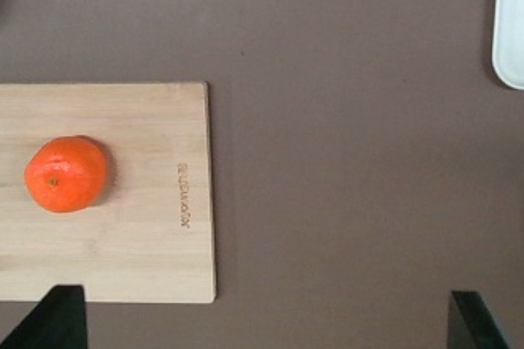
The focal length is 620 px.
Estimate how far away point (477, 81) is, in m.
0.626
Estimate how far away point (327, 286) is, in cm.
66.6
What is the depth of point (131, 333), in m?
0.682
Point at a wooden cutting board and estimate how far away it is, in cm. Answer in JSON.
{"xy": [140, 245], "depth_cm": 65.2}
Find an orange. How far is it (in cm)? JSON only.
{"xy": [67, 172], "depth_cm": 58.4}
